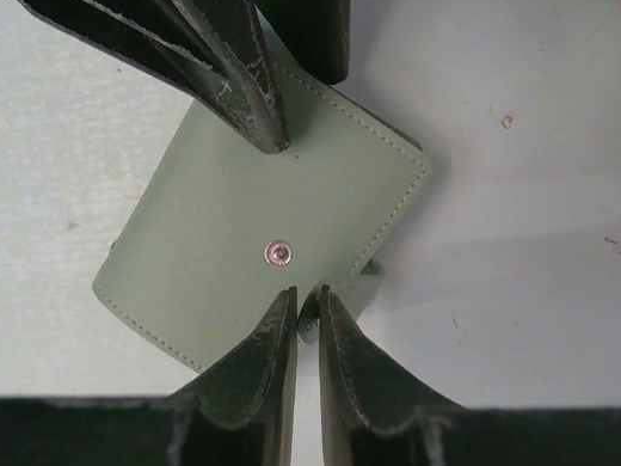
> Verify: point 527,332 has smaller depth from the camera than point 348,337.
No
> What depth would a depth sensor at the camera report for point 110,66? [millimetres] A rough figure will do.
180 millimetres
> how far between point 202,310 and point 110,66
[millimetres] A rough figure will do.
91 millimetres
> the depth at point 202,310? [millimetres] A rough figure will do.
176 millimetres
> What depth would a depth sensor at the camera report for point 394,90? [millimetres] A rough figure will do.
174 millimetres
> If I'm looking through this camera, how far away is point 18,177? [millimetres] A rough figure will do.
192 millimetres
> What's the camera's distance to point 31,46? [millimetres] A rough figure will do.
181 millimetres
